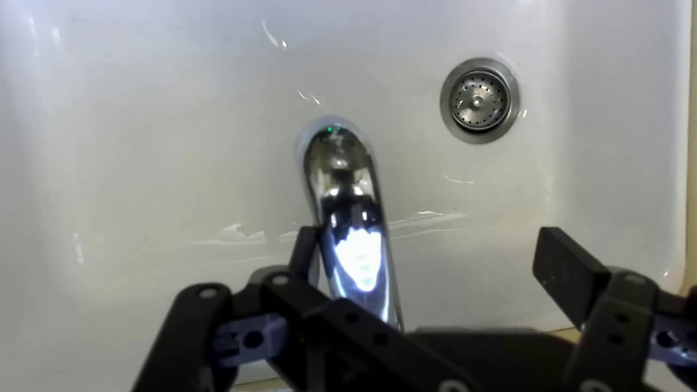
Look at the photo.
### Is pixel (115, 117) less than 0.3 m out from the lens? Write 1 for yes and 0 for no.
0

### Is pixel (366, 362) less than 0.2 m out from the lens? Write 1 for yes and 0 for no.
1

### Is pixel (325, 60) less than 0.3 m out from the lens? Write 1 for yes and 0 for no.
0

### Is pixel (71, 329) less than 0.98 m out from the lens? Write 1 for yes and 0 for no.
1

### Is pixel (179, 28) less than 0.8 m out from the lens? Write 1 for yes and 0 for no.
1

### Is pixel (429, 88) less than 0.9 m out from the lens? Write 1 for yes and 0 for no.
1

